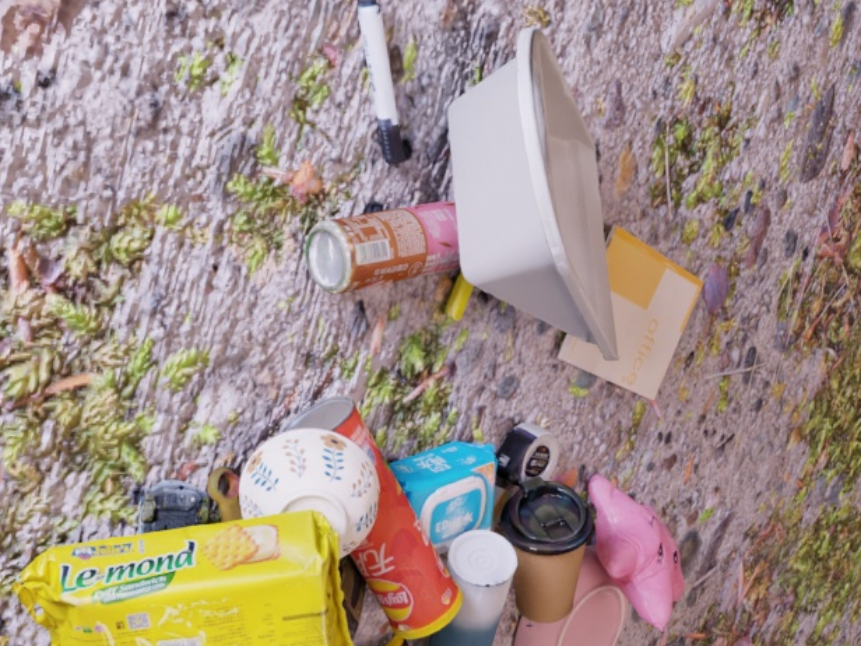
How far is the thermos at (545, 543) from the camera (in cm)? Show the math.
Edge pixels: (545, 480), (545, 623)
Actual size across the view ≈ 14.5 cm
Size in pixels = 623 - 480 = 143 px
Focal length ≈ 1280 px
Distance from the camera = focal length · actual size / size in pixels = 1280 · 14.5 / 143 = 129.8 cm
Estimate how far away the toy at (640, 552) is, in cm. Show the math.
Edge pixels: (589, 479), (681, 597)
Actual size across the view ≈ 16.9 cm
Size in pixels = √((681 - 589)² + (597 - 479)²) = 150 px
Distance from the camera = focal length · actual size / size in pixels = 1280 · 16.9 / 150 = 144.2 cm
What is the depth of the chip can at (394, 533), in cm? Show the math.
Edge pixels: (313, 404), (439, 630)
Actual size across the view ≈ 22.2 cm
Size in pixels = √((439 - 313)² + (630 - 404)²) = 259 px
Distance from the camera = focal length · actual size / size in pixels = 1280 · 22.2 / 259 = 109.7 cm
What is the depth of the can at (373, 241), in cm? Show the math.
Edge pixels: (307, 260), (458, 235)
Actual size across the view ≈ 12.5 cm
Size in pixels = √((458 - 307)² + (260 - 235)²) = 153 px
Distance from the camera = focal length · actual size / size in pixels = 1280 · 12.5 / 153 = 104.6 cm
